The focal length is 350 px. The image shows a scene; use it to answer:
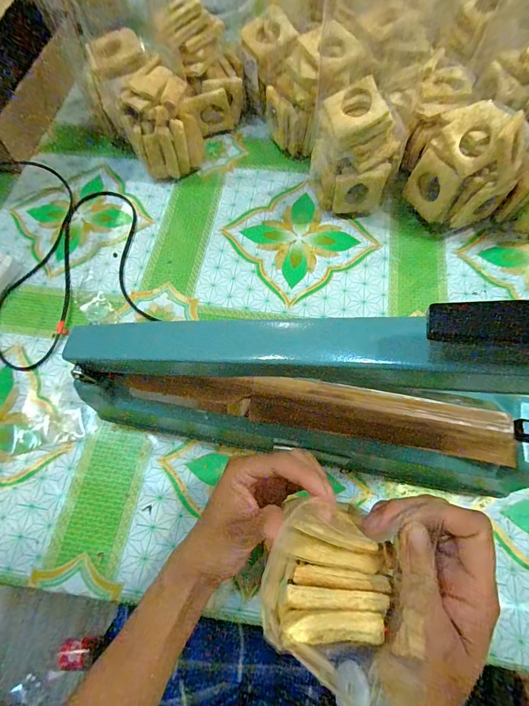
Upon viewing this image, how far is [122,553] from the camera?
1.047ft

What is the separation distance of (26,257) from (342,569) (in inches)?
19.23

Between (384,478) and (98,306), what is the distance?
1.195 feet

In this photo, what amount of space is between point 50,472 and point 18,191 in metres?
0.402

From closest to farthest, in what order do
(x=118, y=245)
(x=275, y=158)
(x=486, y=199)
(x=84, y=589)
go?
(x=84, y=589), (x=486, y=199), (x=118, y=245), (x=275, y=158)

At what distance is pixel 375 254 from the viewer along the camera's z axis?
17.29 inches

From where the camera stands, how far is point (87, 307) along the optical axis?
419mm

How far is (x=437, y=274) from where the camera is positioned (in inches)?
16.71

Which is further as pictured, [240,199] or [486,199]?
[240,199]

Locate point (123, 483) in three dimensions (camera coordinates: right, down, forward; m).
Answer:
(-0.137, 0.127, 0.345)

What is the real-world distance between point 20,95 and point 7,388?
1.334ft

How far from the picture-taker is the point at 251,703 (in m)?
0.336

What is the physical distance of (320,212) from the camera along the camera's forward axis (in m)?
0.465

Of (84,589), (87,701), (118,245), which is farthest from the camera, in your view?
(118,245)

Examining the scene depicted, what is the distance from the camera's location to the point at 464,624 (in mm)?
193

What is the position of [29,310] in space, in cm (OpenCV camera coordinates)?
(-27.9, -5.0, 42.2)

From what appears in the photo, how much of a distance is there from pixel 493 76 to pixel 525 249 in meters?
0.225

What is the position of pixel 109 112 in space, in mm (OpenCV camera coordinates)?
(-214, -331, 488)

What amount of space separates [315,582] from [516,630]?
7.89 inches

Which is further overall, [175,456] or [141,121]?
[141,121]

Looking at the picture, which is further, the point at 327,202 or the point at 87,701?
the point at 327,202

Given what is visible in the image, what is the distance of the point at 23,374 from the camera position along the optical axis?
1.291 feet

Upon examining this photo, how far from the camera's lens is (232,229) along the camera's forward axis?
45.9 centimetres
